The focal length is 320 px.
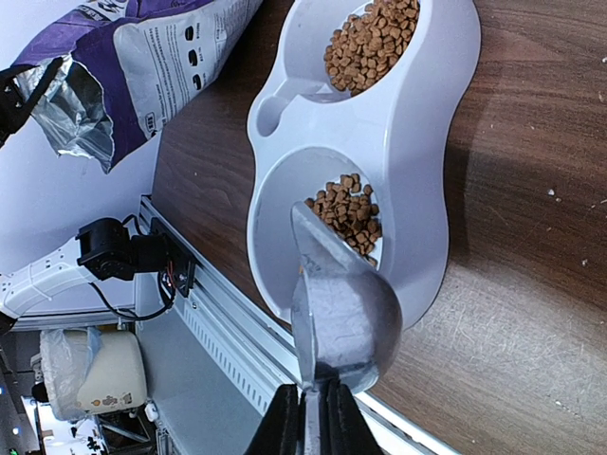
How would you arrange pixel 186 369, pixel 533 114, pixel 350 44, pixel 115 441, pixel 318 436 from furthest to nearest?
pixel 115 441 > pixel 186 369 > pixel 350 44 > pixel 533 114 > pixel 318 436

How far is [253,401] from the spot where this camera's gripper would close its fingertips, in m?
0.303

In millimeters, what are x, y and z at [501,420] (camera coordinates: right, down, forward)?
(126, 127, 156)

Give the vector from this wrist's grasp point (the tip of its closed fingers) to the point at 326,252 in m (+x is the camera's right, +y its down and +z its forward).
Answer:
(0.005, -0.045, 0.021)

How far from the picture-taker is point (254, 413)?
1.124 feet

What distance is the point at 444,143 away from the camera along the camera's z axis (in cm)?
19.2

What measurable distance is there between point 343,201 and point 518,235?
13.1 cm

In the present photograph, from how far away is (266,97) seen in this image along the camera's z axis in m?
0.248

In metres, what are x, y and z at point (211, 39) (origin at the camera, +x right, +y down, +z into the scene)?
(-0.097, -0.188, 0.279)

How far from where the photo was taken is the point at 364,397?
0.235m

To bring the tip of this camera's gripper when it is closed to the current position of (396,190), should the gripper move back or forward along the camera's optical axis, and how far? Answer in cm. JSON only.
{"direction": "forward", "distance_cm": 7.8}

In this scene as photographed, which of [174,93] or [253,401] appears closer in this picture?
[174,93]

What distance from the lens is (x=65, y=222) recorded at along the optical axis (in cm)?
55.7

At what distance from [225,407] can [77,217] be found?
1.639ft

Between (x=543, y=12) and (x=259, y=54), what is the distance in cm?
30.3

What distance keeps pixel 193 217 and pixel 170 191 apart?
4.38 inches

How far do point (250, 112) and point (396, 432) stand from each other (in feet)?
0.960

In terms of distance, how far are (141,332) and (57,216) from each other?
334 mm

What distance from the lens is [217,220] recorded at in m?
0.399

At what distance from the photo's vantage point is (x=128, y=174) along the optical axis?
611mm

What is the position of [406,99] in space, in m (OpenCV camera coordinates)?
(0.055, -0.071, 0.165)

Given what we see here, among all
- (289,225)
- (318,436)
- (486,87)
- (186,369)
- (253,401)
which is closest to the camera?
(318,436)

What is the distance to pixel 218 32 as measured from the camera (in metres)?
0.277

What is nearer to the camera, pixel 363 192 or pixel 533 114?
pixel 533 114

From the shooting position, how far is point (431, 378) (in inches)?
7.73

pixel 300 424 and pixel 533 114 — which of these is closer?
pixel 300 424

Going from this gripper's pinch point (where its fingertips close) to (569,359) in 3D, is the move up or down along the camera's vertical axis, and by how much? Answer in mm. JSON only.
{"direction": "down", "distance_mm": 23}
